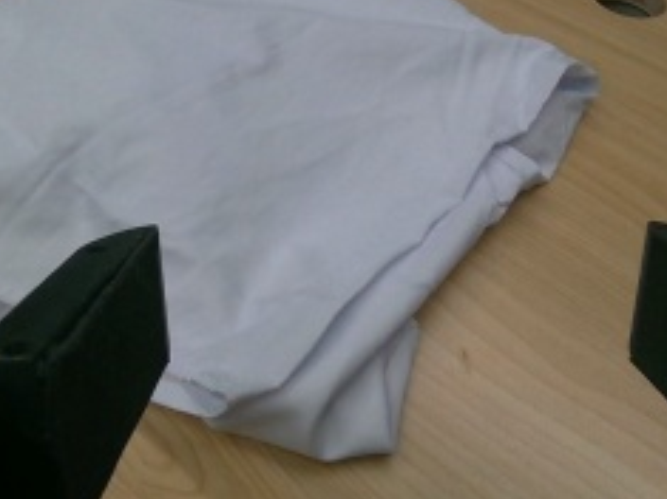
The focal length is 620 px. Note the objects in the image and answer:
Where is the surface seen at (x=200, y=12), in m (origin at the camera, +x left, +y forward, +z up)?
(0.066, 0.299, 0.117)

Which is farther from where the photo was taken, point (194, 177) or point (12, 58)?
point (12, 58)

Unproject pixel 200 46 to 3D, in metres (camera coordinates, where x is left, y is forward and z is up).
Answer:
(0.062, 0.285, 0.095)

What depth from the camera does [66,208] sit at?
0.242m

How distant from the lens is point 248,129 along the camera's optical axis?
272 millimetres

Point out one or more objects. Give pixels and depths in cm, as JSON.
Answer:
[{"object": "cloth", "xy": [208, 114], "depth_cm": 26.7}]

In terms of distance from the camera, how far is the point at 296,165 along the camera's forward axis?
0.903 feet

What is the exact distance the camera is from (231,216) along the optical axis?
25.1 centimetres

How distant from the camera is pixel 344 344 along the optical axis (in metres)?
0.217

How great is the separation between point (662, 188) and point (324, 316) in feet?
0.631

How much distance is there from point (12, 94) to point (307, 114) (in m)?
0.129

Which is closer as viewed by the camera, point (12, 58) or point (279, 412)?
point (279, 412)

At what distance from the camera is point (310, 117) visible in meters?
0.289

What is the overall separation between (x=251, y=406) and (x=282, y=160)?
0.114 m

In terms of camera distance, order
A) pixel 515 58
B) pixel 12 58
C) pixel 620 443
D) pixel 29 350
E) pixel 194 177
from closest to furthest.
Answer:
pixel 29 350 → pixel 620 443 → pixel 194 177 → pixel 12 58 → pixel 515 58

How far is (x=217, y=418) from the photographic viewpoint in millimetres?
203

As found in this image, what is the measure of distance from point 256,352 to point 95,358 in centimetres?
14.2

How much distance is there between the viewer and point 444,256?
246 mm
